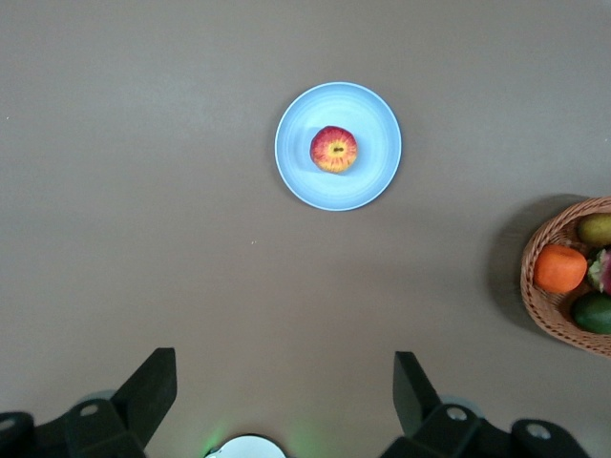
The side-to-side move that centers the gripper on the small red-and-yellow apple at column 334, row 150 is 4.8 centimeters to the right.
In the wrist camera frame, the gripper points at the small red-and-yellow apple at column 334, row 150 by going up.
